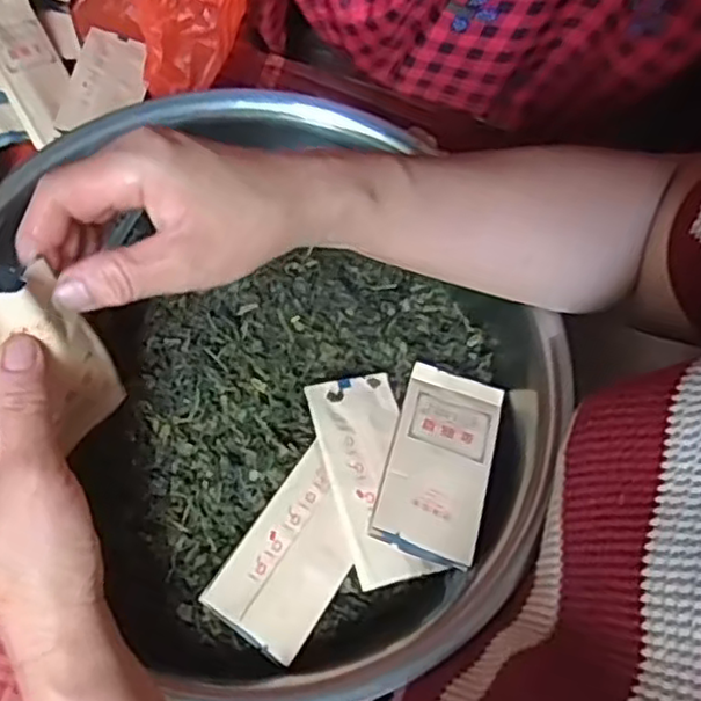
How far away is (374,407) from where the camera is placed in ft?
1.43

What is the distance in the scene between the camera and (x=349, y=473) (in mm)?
412

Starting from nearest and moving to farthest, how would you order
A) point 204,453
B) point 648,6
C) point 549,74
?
point 204,453 < point 648,6 < point 549,74

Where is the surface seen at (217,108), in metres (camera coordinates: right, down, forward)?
(-0.081, -0.145, 0.458)

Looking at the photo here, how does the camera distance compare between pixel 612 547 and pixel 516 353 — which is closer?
pixel 612 547

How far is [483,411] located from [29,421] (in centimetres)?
25.4

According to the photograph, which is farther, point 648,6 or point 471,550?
point 648,6

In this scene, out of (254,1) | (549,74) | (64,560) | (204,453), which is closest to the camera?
(64,560)

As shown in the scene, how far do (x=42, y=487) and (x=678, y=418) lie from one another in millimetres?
235

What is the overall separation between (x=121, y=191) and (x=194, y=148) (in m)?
0.03

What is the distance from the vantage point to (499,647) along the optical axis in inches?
13.23

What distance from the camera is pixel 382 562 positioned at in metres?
0.40

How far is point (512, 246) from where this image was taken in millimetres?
388

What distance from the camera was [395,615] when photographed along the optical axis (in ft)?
1.33

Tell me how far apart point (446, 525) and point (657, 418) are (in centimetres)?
12.9

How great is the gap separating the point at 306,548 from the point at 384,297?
162 mm

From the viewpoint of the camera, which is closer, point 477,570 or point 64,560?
point 64,560

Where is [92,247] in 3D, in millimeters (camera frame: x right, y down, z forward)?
(-117, -46, 336)

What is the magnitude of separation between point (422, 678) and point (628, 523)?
0.384ft

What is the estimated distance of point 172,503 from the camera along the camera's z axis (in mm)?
385

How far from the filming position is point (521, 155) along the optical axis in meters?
0.39

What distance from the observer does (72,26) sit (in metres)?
0.55

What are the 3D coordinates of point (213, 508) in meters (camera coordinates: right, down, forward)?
(-0.071, 0.081, 0.394)
